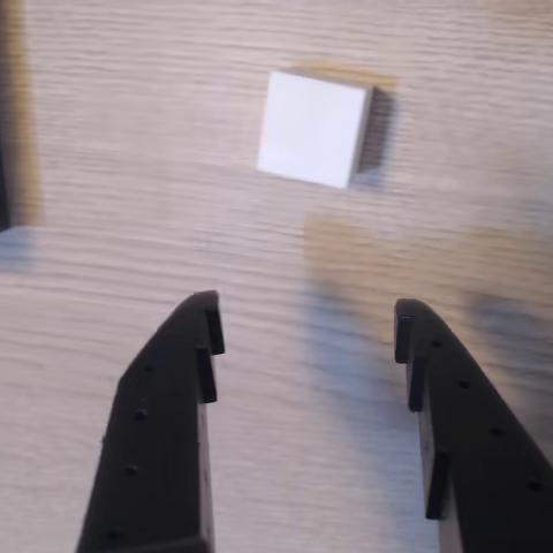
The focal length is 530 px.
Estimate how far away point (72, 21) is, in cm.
12.8
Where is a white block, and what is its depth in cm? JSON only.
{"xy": [313, 114], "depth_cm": 12.6}
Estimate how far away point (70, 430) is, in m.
0.180
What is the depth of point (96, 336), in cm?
16.5
